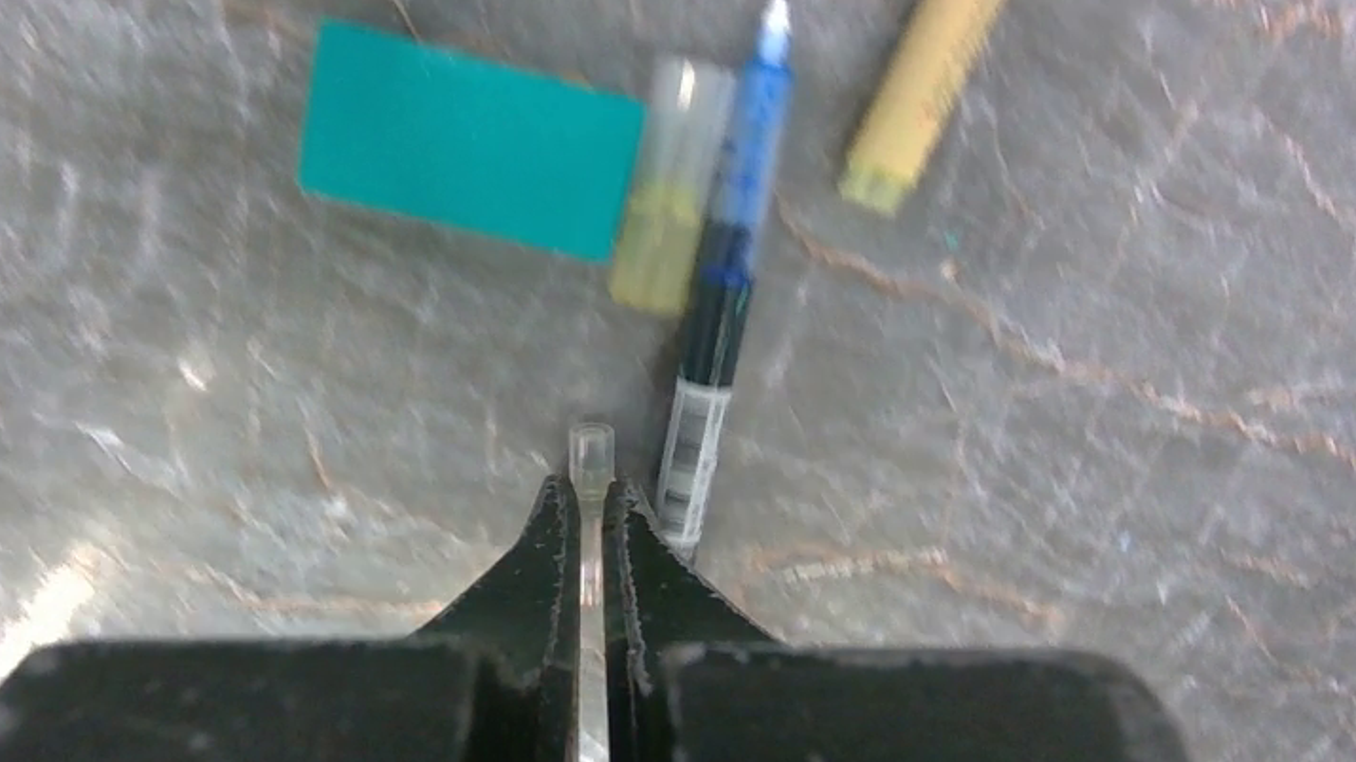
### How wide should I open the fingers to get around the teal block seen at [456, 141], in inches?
1.0 in

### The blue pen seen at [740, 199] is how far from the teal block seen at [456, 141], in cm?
4.7 cm

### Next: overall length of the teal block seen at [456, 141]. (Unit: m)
0.048 m

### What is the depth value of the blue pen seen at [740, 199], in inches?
5.3 in

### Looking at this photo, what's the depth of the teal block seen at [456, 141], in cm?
12.3 cm

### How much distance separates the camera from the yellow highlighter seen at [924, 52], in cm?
12.6 cm

